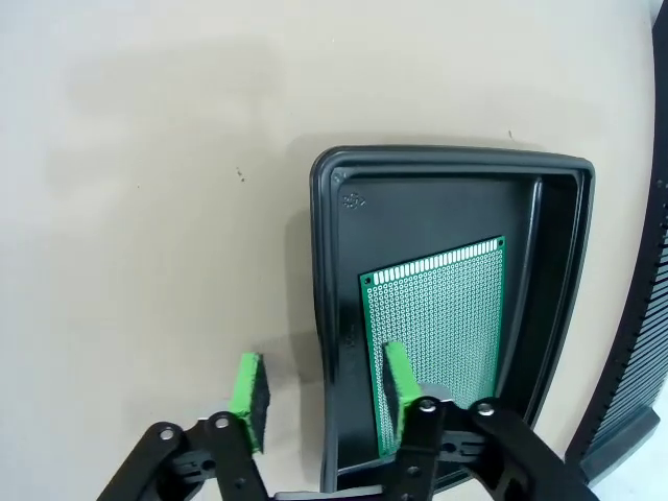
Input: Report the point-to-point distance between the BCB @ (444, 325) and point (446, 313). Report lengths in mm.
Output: 6
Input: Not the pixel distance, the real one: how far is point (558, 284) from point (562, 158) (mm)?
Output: 66
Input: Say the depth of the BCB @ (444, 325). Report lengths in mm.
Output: 178
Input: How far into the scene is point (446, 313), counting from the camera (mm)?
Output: 176
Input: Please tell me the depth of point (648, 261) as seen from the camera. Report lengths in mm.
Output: 227
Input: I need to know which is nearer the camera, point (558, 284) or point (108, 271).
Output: point (108, 271)
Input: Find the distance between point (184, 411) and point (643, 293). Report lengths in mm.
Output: 337
